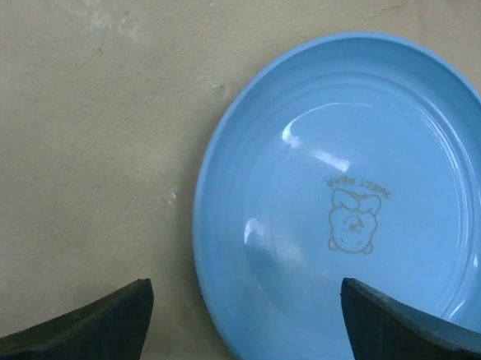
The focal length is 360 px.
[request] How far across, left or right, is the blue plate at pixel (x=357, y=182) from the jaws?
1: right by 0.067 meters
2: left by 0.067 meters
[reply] 1
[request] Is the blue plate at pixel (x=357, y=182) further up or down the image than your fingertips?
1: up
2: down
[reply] 1
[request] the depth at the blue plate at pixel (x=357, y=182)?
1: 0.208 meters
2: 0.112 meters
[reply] 1
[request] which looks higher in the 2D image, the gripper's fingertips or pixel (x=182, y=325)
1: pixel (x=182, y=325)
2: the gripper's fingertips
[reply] 2
